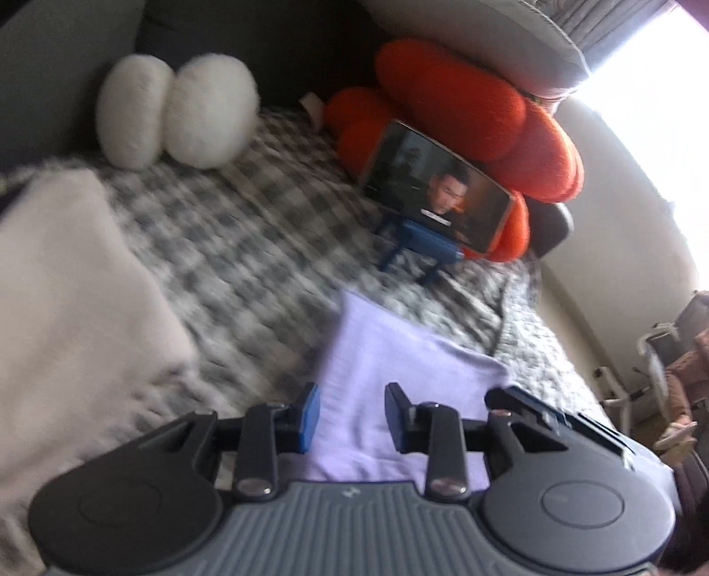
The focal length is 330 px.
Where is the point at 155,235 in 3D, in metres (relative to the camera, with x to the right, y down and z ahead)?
(-0.148, -0.058, 0.215)

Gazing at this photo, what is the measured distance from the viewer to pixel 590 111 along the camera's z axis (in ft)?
4.435

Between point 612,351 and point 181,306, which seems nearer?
point 181,306

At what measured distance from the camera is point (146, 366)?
0.403 feet

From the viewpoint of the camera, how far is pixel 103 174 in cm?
21.1

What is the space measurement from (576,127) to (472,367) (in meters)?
2.115

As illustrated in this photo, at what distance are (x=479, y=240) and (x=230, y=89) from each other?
28.3 cm

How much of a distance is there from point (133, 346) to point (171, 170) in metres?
0.209

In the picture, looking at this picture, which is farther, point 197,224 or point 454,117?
point 454,117

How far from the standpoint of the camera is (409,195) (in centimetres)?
28.2

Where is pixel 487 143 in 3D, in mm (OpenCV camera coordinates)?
(157, -195, 323)

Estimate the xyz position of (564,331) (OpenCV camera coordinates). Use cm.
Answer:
(132.6, 11.9, 175.2)

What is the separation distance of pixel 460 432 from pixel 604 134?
2291 mm

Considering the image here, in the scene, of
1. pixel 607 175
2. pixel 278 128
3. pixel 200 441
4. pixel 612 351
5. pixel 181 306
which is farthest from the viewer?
pixel 612 351

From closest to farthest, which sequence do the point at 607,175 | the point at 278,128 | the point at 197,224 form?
the point at 197,224 < the point at 278,128 < the point at 607,175

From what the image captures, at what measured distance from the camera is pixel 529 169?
0.334 metres

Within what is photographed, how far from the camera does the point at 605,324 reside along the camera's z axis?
1808 millimetres

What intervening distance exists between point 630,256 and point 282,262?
2.291 m

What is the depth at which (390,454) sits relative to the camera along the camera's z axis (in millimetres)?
191

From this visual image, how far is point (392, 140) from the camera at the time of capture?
25.3 centimetres

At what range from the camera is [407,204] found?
11.23 inches

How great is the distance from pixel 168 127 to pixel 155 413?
0.222 metres

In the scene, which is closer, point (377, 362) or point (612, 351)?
point (377, 362)
